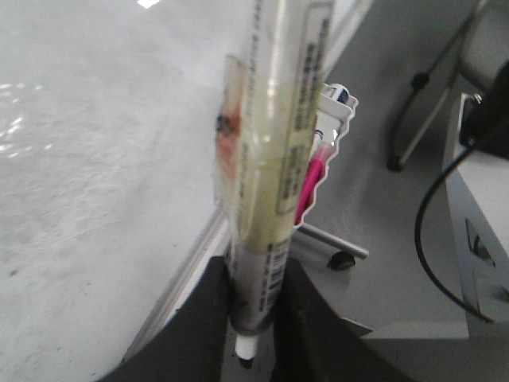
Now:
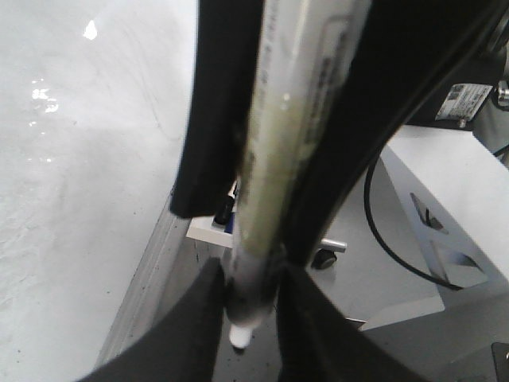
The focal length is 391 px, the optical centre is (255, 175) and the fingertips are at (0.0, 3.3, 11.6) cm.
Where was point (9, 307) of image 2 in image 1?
[88, 239]
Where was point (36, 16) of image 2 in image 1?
out of view
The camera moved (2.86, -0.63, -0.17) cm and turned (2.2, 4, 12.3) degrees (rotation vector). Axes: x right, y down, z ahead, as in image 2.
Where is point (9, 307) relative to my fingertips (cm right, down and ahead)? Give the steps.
Match in image 1: (88, 239)
Lens distortion: small
Corrected for the turn = (88, 239) rotated by (-2.2, -4, -12.3) degrees = (73, 295)
Shift in x = 73 - 9 = 64 px
Pixels from centre = 73 - 255 = -182 px
Depth = (focal length * move right - pixels from centre * move ahead) / shift = (391 * 2.86 - (-182) * (-0.17)) / 64 = (1118.26 - 30.94) / 64 = 1087.32 / 64 = 17.0 cm
Right of the camera: about -10.5 cm
Down from the camera: about 5.7 cm
From the fingertips = (right, down, depth) - fingertips = (-10.5, 5.7, 17.0) - (0.0, 3.3, 11.6) = (-10.5, 2.4, 5.4) cm
Between the fingers? no
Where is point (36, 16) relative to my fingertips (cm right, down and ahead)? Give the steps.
Match in image 1: out of view, so can't triangulate
Estimated depth: about 21.1 cm
Right of the camera = (x - centre x) * depth / focal length = (36 - 255) * 21.1 / 391 = -11.8 cm
Down from the camera = (y - centre y) * depth / focal length = (16 - 175) * 21.1 / 391 = -8.6 cm
From the fingertips = (right, down, depth) - fingertips = (-11.8, -8.6, 21.1) - (0.0, 3.3, 11.6) = (-11.8, -11.9, 9.5) cm
Between the fingers? no
